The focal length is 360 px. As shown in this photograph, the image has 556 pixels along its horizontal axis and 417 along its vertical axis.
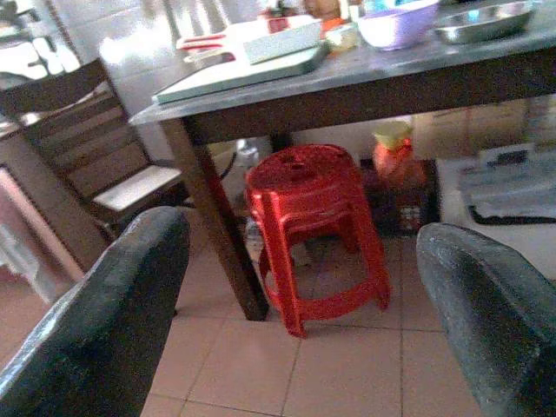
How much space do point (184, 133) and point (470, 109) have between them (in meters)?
0.76

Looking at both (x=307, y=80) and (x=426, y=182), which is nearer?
(x=307, y=80)

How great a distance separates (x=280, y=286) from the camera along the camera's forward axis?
91.1cm

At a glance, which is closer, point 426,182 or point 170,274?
point 170,274

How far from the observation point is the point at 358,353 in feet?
3.03

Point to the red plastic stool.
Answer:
(317, 226)

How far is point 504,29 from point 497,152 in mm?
546

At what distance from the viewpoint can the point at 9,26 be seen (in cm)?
122.3

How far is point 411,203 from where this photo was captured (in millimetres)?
1180

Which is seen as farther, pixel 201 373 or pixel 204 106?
pixel 201 373

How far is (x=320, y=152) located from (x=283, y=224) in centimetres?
24.2

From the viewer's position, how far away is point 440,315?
9.2cm

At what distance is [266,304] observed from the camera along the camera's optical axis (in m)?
1.10

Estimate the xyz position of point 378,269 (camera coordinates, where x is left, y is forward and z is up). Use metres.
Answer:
(-0.259, 0.938, -0.164)

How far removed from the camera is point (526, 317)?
0.207ft

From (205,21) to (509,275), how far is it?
1310 millimetres

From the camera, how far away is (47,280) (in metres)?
1.43

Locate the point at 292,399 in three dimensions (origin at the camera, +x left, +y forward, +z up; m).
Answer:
(-0.028, 0.870, -0.474)
